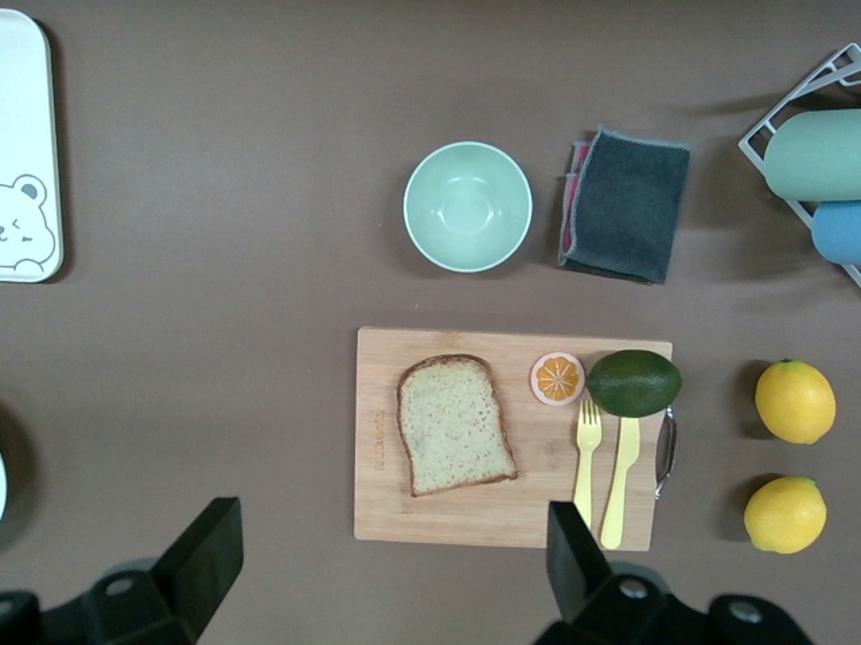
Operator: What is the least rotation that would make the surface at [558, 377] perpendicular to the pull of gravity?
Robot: approximately 1 deg
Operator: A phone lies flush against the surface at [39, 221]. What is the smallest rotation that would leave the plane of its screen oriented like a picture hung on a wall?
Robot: approximately 89 deg
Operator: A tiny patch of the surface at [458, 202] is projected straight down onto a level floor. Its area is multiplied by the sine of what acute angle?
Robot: approximately 81 deg
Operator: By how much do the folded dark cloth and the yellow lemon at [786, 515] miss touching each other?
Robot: approximately 24.4 centimeters
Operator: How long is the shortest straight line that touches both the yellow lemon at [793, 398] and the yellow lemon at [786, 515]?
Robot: approximately 4.6 centimeters
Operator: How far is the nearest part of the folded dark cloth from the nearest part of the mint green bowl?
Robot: approximately 3.8 centimeters
